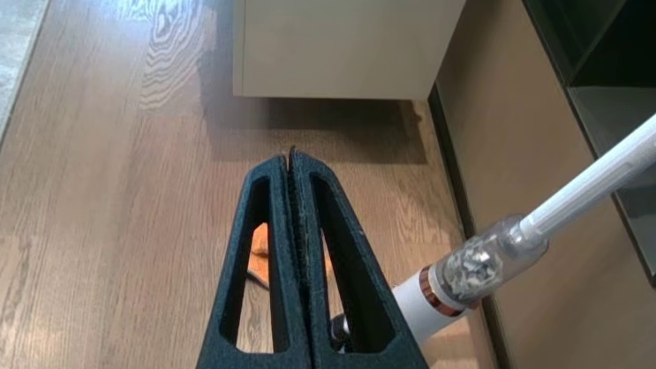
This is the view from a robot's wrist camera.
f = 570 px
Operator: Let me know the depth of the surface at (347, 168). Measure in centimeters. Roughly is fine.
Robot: 119 centimeters.
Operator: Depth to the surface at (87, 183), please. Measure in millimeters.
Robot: 1054 millimeters.
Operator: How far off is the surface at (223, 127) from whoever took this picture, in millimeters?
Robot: 1194 millimeters.
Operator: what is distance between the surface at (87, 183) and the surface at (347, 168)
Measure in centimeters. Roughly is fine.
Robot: 52 centimeters.
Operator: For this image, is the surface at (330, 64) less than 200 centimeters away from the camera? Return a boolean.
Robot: True
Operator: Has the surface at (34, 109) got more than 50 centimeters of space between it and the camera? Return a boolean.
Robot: True
